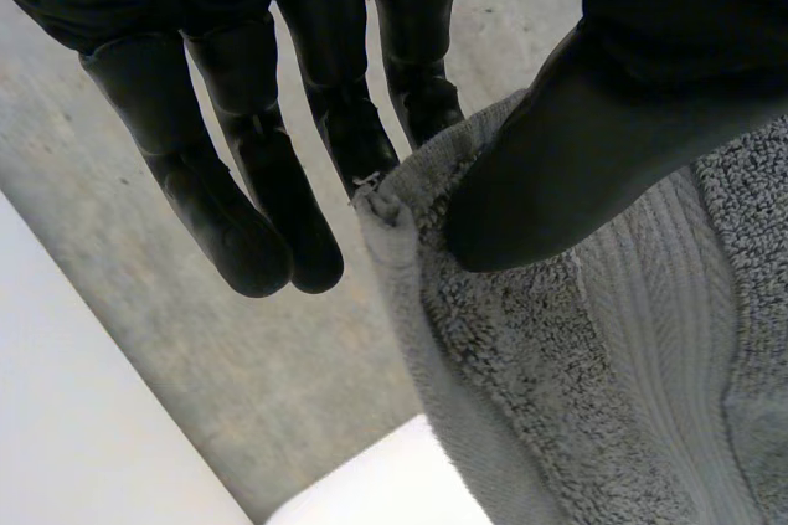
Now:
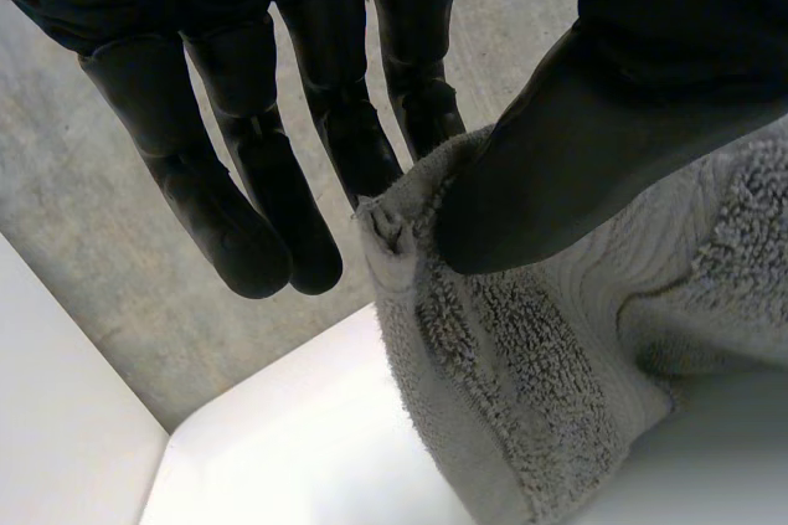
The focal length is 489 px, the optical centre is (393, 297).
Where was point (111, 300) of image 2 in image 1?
[210, 410]
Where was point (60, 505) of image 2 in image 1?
out of view
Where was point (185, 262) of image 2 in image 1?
[273, 374]
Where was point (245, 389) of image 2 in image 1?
[326, 487]
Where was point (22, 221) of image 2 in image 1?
[142, 346]
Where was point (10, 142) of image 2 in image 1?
[136, 282]
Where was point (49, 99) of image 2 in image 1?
[167, 246]
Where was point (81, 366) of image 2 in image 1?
[189, 474]
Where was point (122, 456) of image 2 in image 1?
out of view
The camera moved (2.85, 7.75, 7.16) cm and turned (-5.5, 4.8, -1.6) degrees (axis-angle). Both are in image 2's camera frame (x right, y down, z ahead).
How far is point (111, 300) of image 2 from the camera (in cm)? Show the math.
In image 1: (210, 410)
Lens distortion: small
Corrected for the turn = (210, 410) rotated by (5.5, -4.8, 1.6) degrees = (163, 359)
Disparity in y = 359 - 300 = 59 px
Pixels from centre = 359 - 297 = 62 px
Depth = (focal length * move down - pixels from centre * move ahead) / disparity = (489 * 7.75 - 62 * 7.16) / 59 = (3789.75 - 443.92) / 59 = 3345.83 / 59 = 56.7 cm
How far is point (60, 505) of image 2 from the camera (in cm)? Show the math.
In image 1: out of view, so can't triangulate
Depth by eye ≈ 37.6 cm
